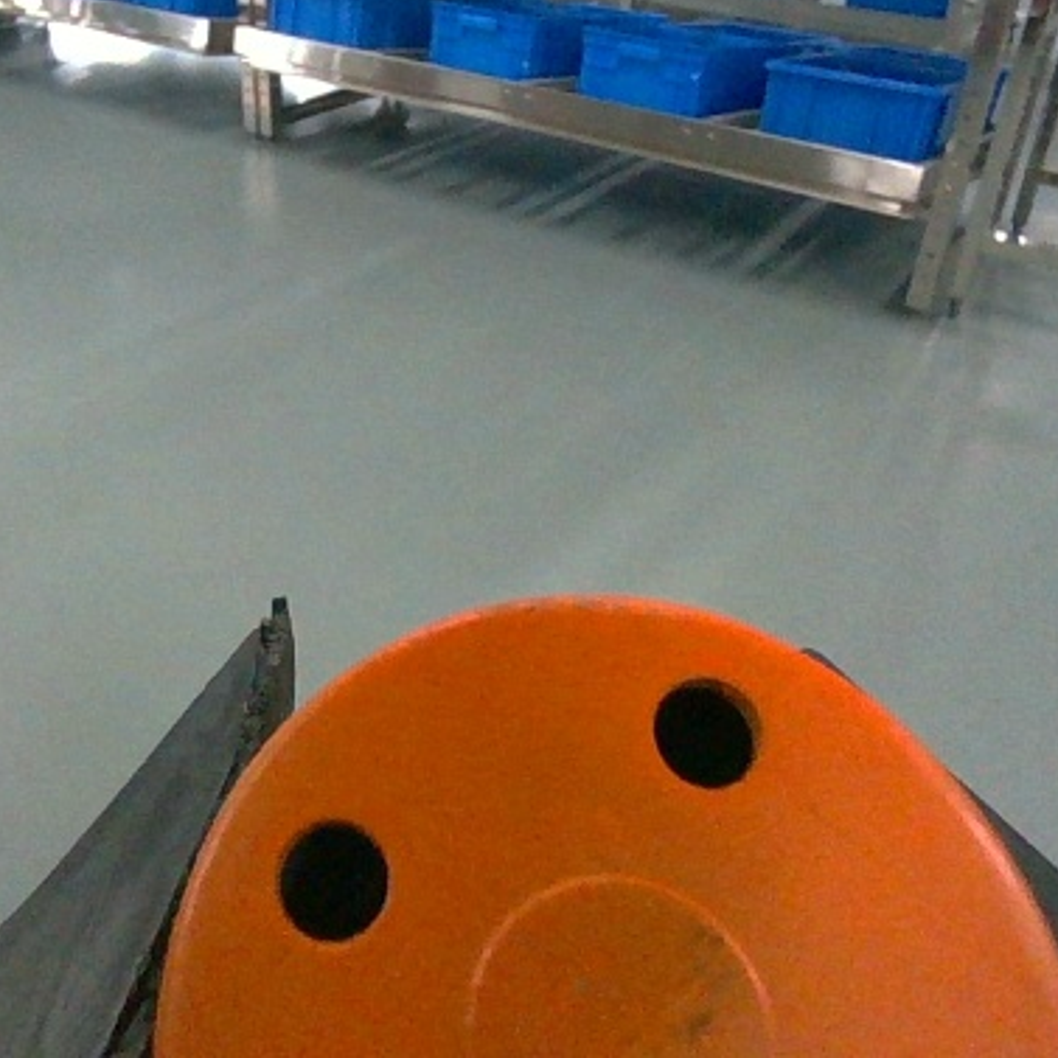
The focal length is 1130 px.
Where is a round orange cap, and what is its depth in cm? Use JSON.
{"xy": [627, 862], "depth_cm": 6.8}
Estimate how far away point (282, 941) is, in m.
0.066
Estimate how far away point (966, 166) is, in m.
2.308
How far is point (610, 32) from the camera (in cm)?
258.2
